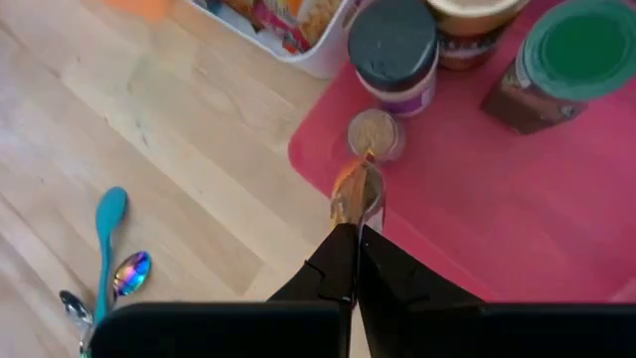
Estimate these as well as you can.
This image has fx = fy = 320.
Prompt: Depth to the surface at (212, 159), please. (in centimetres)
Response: 32.9 cm

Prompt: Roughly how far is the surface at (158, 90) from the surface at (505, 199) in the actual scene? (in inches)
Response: 13.9 in

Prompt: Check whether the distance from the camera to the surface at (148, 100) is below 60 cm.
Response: Yes

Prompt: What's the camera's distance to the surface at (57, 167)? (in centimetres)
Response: 40.2 cm

